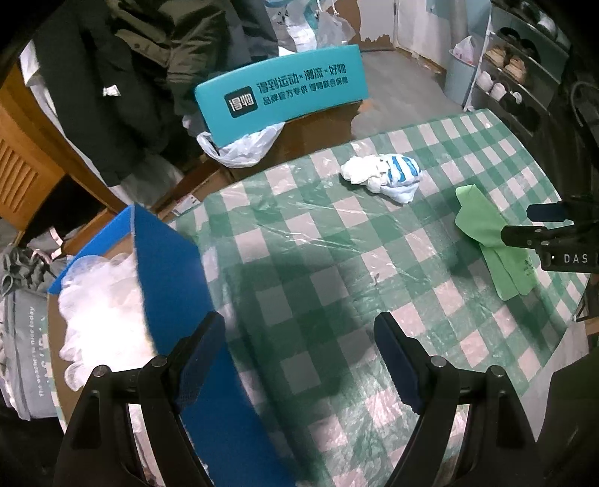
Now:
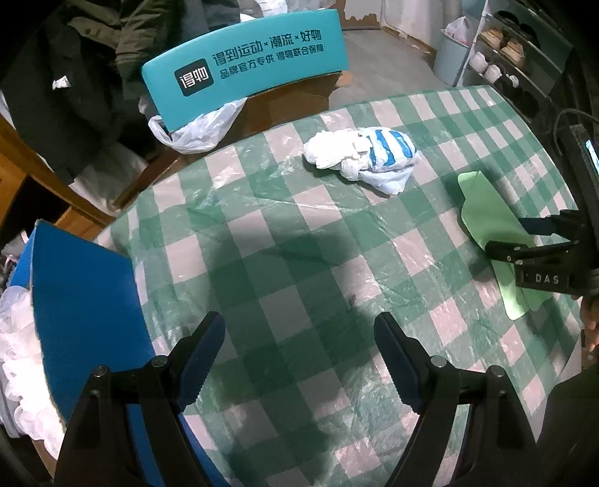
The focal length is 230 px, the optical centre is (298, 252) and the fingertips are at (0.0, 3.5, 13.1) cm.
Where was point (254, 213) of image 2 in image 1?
[305, 215]
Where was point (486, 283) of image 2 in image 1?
[479, 270]
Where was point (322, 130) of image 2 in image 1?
[353, 155]
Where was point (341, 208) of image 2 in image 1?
[367, 213]
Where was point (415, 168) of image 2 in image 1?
[420, 184]
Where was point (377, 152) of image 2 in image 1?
[393, 172]
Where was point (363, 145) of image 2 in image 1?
[383, 167]
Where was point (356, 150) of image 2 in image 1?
[378, 171]
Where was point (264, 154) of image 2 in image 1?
[311, 171]
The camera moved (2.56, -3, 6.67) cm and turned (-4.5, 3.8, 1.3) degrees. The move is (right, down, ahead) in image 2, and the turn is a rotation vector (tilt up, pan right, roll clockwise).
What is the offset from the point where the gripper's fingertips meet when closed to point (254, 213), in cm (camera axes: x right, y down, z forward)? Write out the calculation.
In image 1: (305, 215)
Lens distortion: small
Without the rotation = (305, 215) rotated by (4.5, -3.8, -1.3) degrees = (289, 196)
Parallax in x = 289 - 254 = 35 px
Pixels from centre = 289 - 298 = -9 px
Depth = (focal length * move right - pixels from centre * move ahead) / parallax = (230 * 2.56 - (-9) * 6.67) / 35 = (588.8 - (-60.03)) / 35 = 648.83 / 35 = 18.5 cm
Right of the camera = (x - centre x) * depth / focal length = (254 - 298) * 18.5 / 230 = -3.5 cm
Down from the camera = (y - centre y) * depth / focal length = (213 - 252) * 18.5 / 230 = -3.1 cm
Offset = (right, down, depth) - fingertips = (-3.5, -3.1, 18.5) - (0.0, 3.5, 13.1) = (-3.5, -6.6, 5.4) cm
Would closing now pinch that exact spot? no
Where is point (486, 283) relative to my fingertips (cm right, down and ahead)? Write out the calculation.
In image 1: (479, 270)
Lens distortion: too large to triangulate
Depth ~ 16.5 cm
Right of the camera ~ 18.1 cm
Down from the camera ~ 3.0 cm
Offset = (right, down, depth) - fingertips = (18.1, 3.0, 16.5) - (0.0, 3.5, 13.1) = (18.1, -0.5, 3.4) cm
Would closing now pinch that exact spot? no
